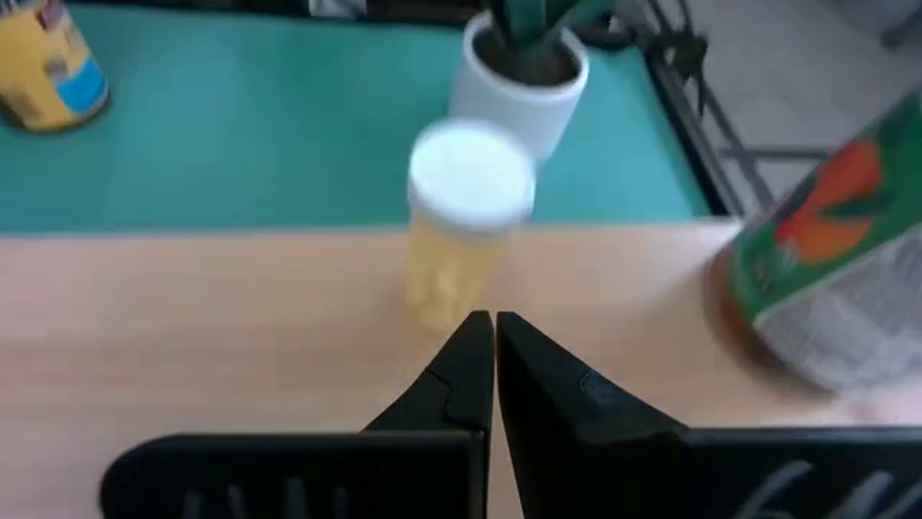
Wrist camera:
how much left or right till im lined up with the small white-capped bottle located at x=464, y=216
Measure in centimeters.
Answer: Left: 0.9cm.
